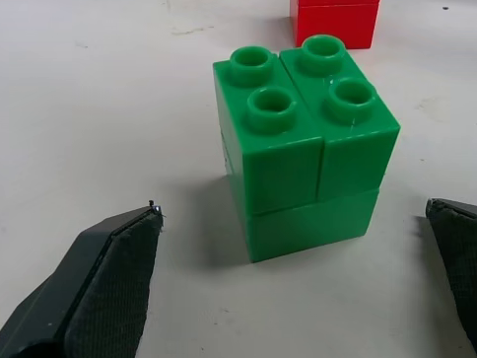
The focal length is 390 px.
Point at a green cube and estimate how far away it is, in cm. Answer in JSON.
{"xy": [306, 146], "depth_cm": 7.3}
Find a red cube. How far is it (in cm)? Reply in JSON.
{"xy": [336, 0], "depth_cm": 13.8}
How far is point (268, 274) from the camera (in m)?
0.093
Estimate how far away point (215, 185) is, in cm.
11.0
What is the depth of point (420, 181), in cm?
10.9
